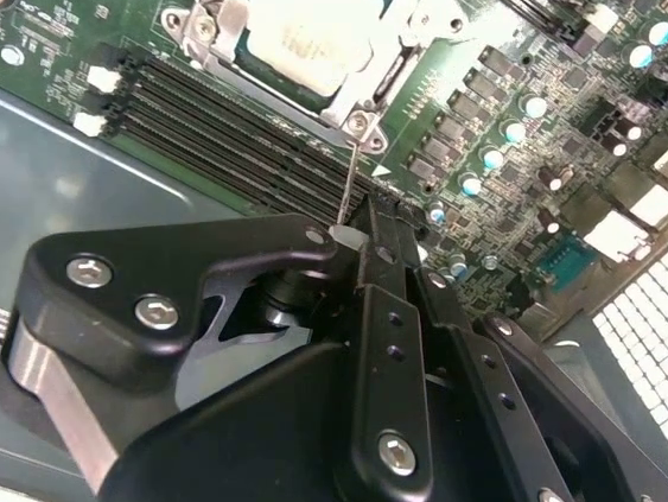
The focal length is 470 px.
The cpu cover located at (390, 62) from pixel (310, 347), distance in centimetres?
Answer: 13.5cm
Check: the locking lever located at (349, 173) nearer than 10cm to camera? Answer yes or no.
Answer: no
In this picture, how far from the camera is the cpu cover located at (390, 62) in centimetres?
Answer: 18.2cm
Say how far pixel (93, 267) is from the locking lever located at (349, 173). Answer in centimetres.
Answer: 14.7cm
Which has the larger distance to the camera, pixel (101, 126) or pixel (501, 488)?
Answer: pixel (101, 126)
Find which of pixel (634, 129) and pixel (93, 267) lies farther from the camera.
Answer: pixel (634, 129)
